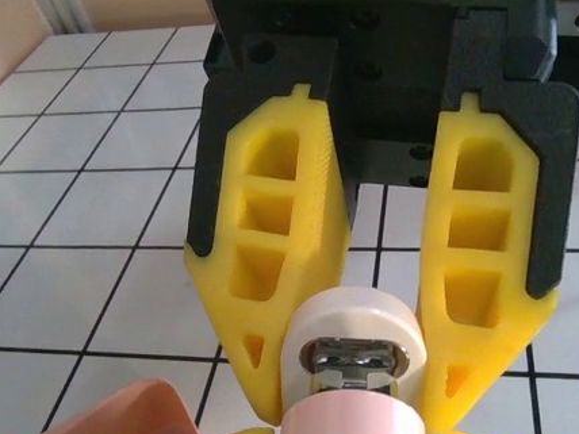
Point (88, 398) or point (272, 23): which one is farther away from the camera?
point (88, 398)
How far from the camera would you say point (382, 92) is, in centimeters? Digits only.
13.2
Along the viewing direction, how far away is point (491, 156), in centimeters? Digits only.
10.0
Which of the two, point (72, 380) or point (353, 54), is further from the camera?
point (72, 380)
How far is point (433, 108) from me, looking through this camera, in centimeters? Digits only.
13.4
How far from point (272, 23) is point (88, 398), in centimeters? Digits only.
31.2
